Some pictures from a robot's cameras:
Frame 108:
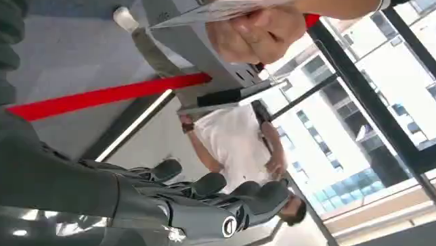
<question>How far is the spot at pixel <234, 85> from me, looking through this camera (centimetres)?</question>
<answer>About 114 centimetres.</answer>
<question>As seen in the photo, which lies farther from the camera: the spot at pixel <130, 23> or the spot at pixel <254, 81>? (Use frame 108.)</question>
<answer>The spot at pixel <130, 23>.</answer>
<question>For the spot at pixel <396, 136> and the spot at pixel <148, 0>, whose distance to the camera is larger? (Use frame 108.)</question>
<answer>The spot at pixel <396, 136>.</answer>
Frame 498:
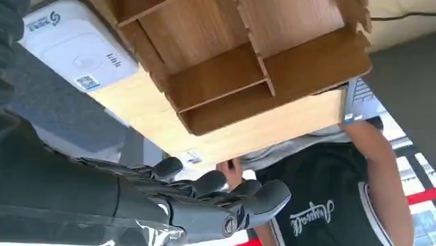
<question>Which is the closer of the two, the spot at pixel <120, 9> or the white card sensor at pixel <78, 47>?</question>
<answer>The spot at pixel <120, 9>.</answer>
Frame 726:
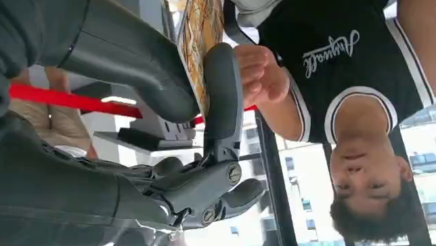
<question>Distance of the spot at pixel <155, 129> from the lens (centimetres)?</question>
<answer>About 122 centimetres.</answer>
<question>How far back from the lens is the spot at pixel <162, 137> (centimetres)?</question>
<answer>About 120 centimetres.</answer>
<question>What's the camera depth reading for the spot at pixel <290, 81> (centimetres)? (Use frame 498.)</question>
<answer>About 29 centimetres.</answer>
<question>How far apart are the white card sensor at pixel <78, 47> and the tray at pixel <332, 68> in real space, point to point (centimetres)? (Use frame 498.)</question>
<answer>About 26 centimetres.</answer>
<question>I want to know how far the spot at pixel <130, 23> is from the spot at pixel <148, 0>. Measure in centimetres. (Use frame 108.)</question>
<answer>About 68 centimetres.</answer>
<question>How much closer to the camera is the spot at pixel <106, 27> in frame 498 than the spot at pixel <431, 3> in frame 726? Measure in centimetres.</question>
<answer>37 centimetres.</answer>
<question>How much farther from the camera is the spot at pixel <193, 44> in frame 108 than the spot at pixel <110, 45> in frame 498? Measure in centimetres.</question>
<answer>89 centimetres.</answer>
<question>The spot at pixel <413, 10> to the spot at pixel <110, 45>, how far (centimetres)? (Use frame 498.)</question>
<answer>About 40 centimetres.</answer>
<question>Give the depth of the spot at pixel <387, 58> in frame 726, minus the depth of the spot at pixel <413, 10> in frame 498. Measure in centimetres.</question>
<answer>31 centimetres.</answer>
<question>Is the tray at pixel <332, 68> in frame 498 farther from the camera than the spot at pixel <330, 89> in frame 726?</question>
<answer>No.</answer>
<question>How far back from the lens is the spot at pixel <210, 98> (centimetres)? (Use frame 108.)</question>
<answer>About 119 centimetres.</answer>
